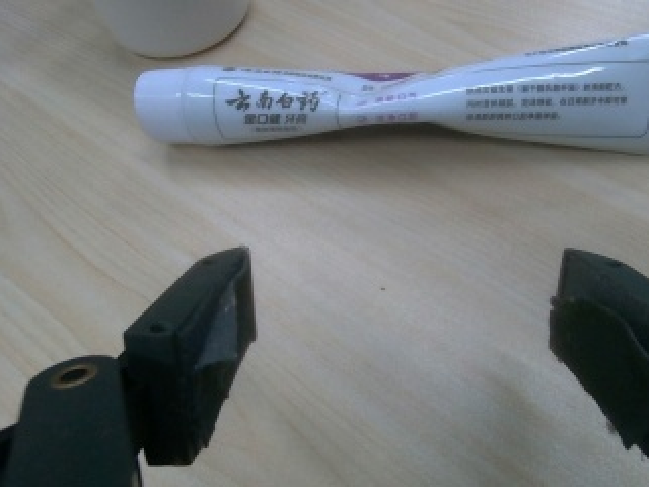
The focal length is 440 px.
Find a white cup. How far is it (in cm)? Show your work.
Position in the image: (161, 27)
Opposite edges: (110, 28), (234, 28)
Apparent span = 234 − 110 = 124 px
Real span ≈ 5.5 cm
Depth = focal length × real span / apparent span = 440 × 5.5 / 124 = 19.5 cm
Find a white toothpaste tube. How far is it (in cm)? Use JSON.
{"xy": [597, 96], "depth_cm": 14.5}
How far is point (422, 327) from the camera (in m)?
0.134
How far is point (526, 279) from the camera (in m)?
0.139
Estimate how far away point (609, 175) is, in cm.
15.6
